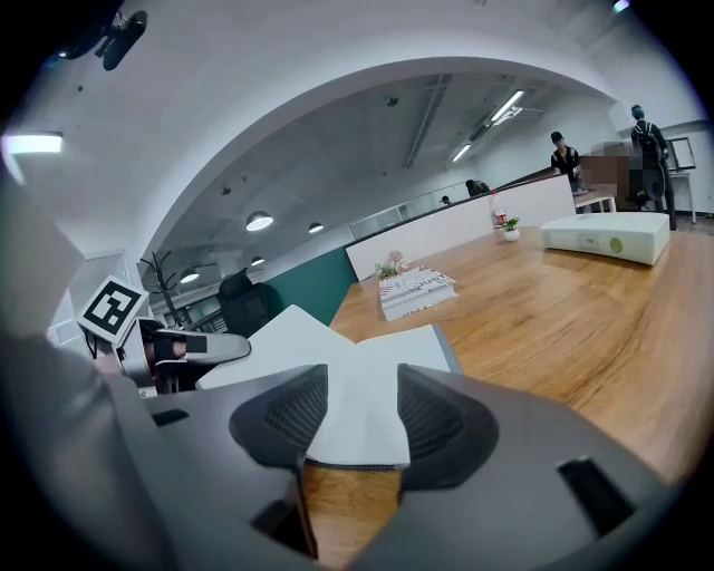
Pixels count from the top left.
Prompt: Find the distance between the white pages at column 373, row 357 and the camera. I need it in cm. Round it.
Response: 24

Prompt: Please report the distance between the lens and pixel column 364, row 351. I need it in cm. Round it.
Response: 27

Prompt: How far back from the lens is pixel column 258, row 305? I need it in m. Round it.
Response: 1.03

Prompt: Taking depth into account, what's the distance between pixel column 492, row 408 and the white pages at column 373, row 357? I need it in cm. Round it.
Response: 21

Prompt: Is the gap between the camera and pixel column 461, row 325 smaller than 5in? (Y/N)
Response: N

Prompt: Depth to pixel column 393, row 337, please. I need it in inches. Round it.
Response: 11

